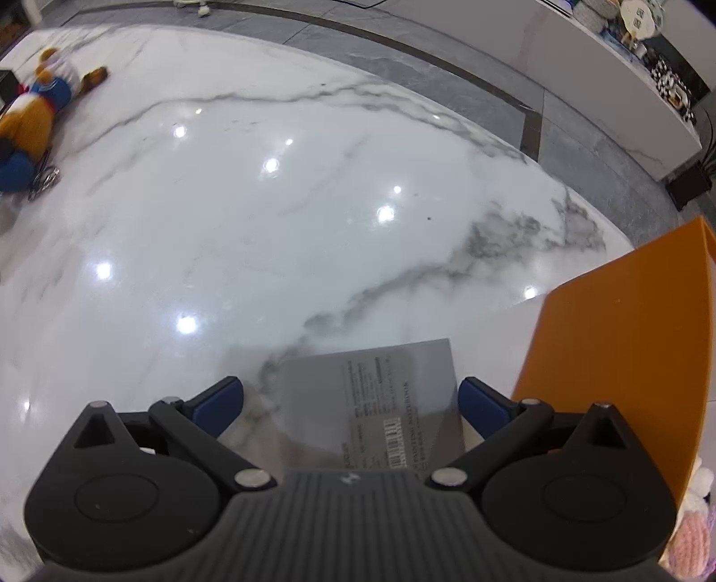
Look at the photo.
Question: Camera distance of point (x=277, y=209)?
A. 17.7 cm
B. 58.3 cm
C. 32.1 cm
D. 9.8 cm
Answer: A

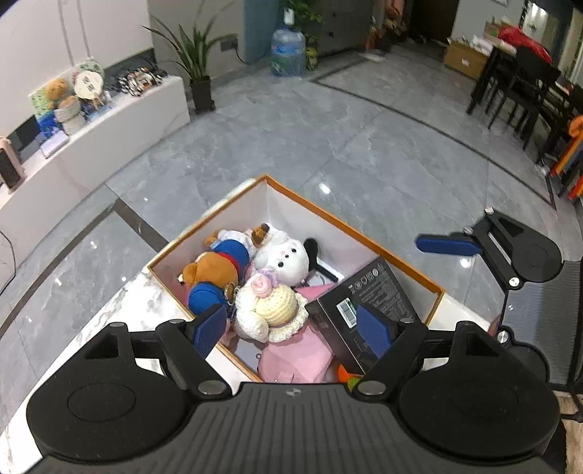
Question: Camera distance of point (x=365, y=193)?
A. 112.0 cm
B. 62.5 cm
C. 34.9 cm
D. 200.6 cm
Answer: A

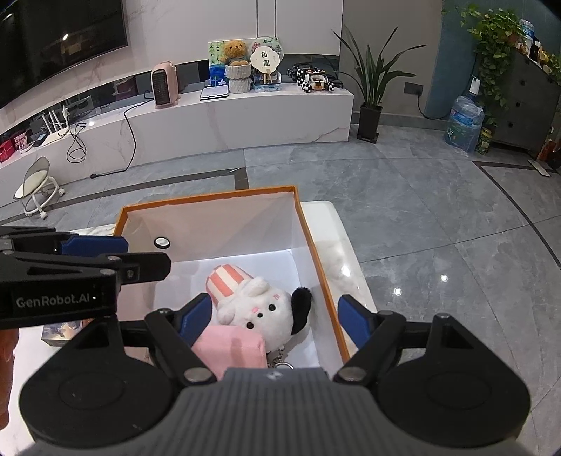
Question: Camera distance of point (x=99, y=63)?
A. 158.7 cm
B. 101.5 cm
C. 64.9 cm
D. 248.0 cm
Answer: B

